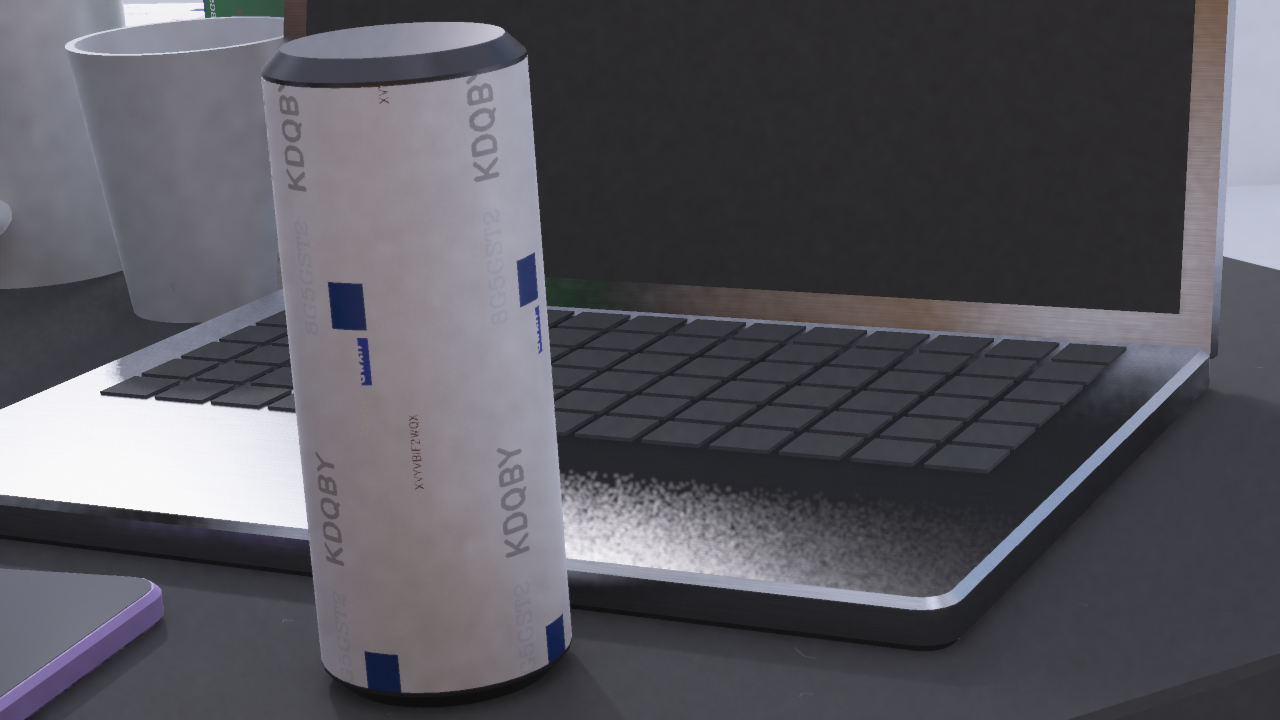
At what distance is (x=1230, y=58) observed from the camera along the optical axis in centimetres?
71.8

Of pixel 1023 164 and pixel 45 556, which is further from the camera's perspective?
pixel 1023 164

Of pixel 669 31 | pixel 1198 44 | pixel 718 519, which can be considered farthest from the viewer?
pixel 669 31

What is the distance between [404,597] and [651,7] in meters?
0.303

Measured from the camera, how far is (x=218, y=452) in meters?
0.685

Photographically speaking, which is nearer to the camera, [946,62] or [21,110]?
[946,62]

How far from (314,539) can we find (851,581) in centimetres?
11.4

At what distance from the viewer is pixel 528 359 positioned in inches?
20.97

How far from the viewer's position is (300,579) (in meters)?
0.623

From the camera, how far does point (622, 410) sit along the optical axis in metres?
0.695

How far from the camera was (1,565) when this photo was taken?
2.123ft

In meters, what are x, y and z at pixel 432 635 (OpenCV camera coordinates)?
(-0.042, 0.055, 0.535)

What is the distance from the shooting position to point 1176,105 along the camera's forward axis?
0.719 metres

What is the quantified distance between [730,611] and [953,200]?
0.706 feet

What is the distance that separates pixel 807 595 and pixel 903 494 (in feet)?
0.208

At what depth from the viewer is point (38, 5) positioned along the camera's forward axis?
91.3 cm

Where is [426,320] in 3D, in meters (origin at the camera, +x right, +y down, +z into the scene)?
(-0.042, -0.008, 0.517)

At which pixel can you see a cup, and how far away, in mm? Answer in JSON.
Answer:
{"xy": [184, 159], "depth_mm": 848}
